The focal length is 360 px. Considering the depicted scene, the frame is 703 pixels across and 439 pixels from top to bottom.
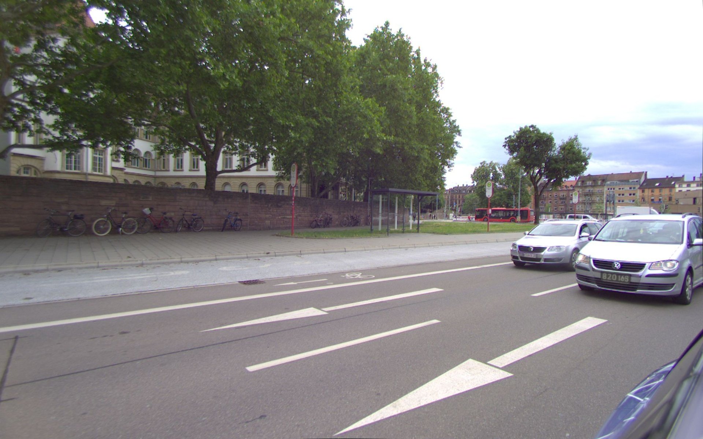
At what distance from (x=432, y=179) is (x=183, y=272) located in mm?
41286

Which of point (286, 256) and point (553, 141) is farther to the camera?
point (553, 141)

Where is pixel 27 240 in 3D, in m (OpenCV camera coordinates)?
(-11.19, 0.84, 12.75)

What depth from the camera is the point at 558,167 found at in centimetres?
3870

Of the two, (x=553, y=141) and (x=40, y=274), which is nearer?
(x=40, y=274)

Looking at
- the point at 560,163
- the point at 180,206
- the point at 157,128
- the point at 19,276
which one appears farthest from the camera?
the point at 560,163

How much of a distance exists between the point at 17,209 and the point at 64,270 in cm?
707

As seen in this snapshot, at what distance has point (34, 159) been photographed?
124ft

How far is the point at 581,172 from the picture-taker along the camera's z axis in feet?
130

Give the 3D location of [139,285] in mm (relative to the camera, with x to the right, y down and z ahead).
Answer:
(-4399, 1435, 7716)

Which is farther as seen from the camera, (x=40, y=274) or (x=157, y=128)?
(x=157, y=128)

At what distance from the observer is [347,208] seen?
32.8 m

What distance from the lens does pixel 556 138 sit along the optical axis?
1520 inches

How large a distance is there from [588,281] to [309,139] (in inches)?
568

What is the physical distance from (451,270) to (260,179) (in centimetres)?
4573

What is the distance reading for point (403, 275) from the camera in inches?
373

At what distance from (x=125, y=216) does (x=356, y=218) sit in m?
20.8

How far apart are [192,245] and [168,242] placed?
1.21 metres

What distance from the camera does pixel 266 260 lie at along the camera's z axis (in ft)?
37.5

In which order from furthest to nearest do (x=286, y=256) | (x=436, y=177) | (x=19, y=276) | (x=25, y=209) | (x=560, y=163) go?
(x=436, y=177)
(x=560, y=163)
(x=25, y=209)
(x=286, y=256)
(x=19, y=276)

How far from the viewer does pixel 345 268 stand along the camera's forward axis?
34.7 feet

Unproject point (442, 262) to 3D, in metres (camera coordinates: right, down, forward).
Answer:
(3.25, 1.54, 12.34)

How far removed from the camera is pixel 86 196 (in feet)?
49.6
